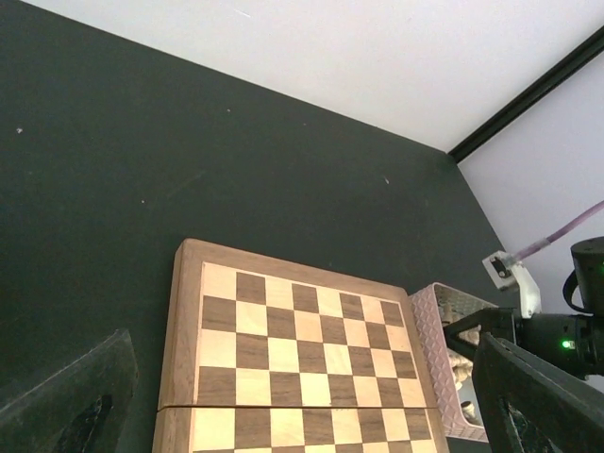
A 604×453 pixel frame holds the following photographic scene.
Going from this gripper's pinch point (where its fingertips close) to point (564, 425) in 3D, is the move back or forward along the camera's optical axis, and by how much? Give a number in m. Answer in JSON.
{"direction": "back", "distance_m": 0.033}

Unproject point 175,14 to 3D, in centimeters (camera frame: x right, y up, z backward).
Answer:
(-17.2, 28.7, -49.0)

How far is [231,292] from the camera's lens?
1.099 ft

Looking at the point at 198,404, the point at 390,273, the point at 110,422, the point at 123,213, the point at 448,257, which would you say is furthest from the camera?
the point at 448,257

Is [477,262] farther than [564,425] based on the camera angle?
Yes

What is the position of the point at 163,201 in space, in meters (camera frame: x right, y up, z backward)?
(-0.142, 0.028, -0.374)

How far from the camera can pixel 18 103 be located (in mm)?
344

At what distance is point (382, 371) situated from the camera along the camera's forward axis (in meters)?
0.382

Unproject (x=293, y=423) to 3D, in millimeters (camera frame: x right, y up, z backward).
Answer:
(-9, -159, -301)

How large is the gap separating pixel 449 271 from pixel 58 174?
21.74 inches

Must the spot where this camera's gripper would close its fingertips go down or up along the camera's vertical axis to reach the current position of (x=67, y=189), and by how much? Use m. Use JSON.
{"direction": "up", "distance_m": 0.069}

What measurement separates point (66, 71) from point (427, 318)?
0.500m

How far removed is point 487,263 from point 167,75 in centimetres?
46.0

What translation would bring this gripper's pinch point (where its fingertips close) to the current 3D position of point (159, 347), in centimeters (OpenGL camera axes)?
(-11.7, -6.3, -20.3)

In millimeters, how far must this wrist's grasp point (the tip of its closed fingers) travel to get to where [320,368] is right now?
266

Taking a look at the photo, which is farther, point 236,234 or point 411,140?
point 411,140

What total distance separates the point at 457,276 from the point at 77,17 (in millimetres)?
659

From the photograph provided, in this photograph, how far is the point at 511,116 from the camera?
2.703ft

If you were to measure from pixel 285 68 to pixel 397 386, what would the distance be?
1.635ft

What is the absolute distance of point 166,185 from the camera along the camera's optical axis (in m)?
0.387

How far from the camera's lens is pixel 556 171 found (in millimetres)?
755

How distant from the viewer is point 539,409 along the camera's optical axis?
0.069 metres

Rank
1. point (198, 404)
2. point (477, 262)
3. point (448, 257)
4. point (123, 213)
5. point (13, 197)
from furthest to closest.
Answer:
point (477, 262), point (448, 257), point (123, 213), point (13, 197), point (198, 404)

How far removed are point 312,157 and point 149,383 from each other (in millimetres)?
386

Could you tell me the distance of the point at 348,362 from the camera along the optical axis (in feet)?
1.195

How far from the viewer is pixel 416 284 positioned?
53.7 cm

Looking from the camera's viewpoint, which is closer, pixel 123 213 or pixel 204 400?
pixel 204 400
